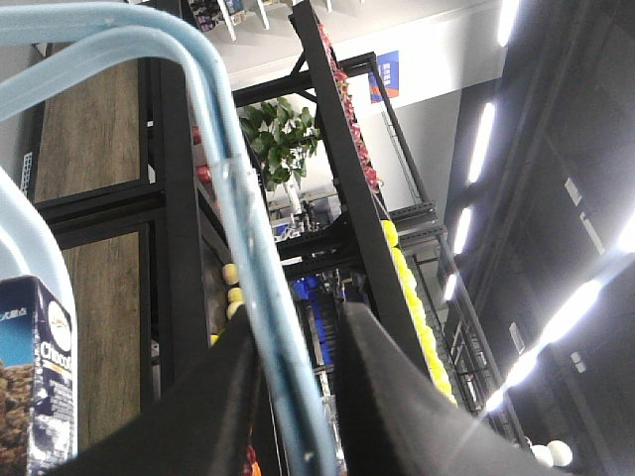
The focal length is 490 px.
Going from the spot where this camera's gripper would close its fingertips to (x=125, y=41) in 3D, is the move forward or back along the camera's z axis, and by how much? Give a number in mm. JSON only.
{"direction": "forward", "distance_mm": 41}

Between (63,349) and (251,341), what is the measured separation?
174 mm

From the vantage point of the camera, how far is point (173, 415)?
2.80 inches

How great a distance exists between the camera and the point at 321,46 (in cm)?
235.7

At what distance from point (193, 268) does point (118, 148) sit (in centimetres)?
67.9

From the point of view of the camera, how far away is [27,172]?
78.29 inches

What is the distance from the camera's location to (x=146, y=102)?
196.9 cm

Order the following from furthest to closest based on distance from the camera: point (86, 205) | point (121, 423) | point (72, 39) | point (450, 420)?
point (86, 205) → point (121, 423) → point (72, 39) → point (450, 420)

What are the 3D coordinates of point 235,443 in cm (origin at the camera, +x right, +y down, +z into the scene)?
(-1.2, 4.0, 8.7)

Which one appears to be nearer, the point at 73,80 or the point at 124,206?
the point at 73,80

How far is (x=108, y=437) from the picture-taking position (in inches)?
2.52

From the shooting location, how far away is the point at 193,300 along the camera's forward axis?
1433mm

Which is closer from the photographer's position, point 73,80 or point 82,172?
point 73,80

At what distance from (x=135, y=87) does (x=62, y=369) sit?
1982mm

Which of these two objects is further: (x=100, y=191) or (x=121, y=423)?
(x=100, y=191)

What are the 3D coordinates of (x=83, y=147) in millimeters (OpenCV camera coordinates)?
(-857, -265, 1911)

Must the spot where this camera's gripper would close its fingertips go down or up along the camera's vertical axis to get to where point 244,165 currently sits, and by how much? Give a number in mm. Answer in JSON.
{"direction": "up", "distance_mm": 42}

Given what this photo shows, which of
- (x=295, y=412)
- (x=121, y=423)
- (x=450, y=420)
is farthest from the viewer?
(x=121, y=423)

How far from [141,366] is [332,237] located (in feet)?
3.582

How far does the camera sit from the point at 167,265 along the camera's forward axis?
5.044 ft

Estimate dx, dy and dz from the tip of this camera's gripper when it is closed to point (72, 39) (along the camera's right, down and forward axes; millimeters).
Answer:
(-75, -87, 38)

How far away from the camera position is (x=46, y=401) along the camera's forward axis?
0.685 feet

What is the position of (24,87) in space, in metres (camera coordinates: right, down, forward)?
(-0.101, -0.046, 0.179)

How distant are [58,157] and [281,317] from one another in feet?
6.768

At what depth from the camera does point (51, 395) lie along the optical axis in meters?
0.214

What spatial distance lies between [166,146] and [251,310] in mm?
1723

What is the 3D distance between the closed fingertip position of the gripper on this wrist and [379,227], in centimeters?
172.5
